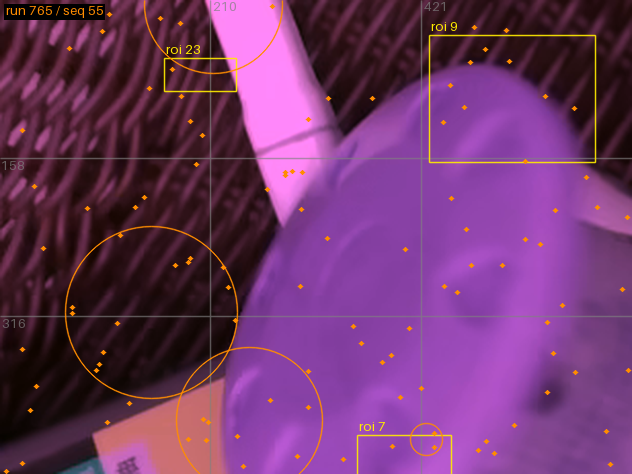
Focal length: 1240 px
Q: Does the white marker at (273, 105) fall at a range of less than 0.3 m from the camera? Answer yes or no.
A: Yes.
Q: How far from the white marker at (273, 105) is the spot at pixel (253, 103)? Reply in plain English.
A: Between the spot at pixel (253, 103) and the white marker at (273, 105), the distance is 0.004 m.
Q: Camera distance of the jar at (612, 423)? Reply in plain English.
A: The depth of the jar at (612, 423) is 0.139 m.
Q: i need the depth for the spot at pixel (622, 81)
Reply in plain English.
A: Looking through the camera, the spot at pixel (622, 81) is about 0.213 m away.
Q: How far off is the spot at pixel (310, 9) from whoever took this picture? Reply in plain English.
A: The distance from the camera to the spot at pixel (310, 9) comes out to 0.229 m.
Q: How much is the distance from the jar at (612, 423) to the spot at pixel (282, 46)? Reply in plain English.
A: Taking depth into account, the jar at (612, 423) and the spot at pixel (282, 46) are 0.105 m apart.
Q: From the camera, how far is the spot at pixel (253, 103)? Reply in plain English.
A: The spot at pixel (253, 103) is at a depth of 0.220 m.
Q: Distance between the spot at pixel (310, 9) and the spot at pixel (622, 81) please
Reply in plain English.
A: The direct distance between the spot at pixel (310, 9) and the spot at pixel (622, 81) works out to 0.059 m.
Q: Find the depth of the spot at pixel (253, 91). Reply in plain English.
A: In camera coordinates, the spot at pixel (253, 91) has a depth of 0.220 m.
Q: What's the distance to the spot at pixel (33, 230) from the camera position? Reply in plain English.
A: The spot at pixel (33, 230) sits 0.232 m from the camera.
